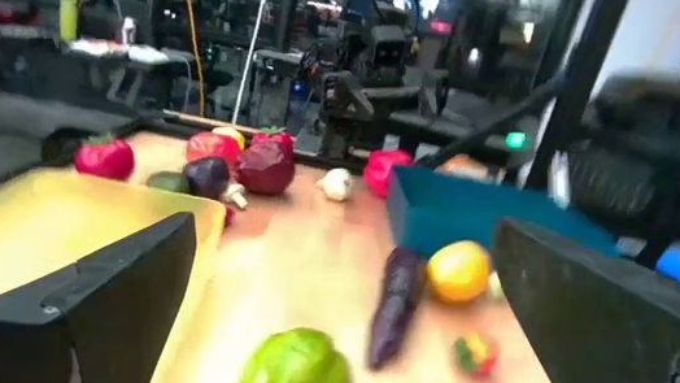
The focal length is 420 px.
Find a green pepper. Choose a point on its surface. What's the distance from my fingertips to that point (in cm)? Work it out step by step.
Where the fingertips would meet: at (335, 236), depth ~ 11.0 cm
Green pepper: at (293, 364), depth ~ 24.6 cm
Ahead = object depth - fingertip depth = 24.6 - 11.0 = 13.6 cm
Right of the fingertips ~ -1.2 cm
Down from the fingertips ~ 9.9 cm
Total distance = sqrt(ahead**2 + right**2 + down**2) = sqrt(13.6**2 + (-1.2)**2 + 9.9**2) = 16.9 cm
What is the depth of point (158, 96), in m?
2.220
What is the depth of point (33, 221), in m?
0.413
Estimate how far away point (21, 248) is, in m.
0.386
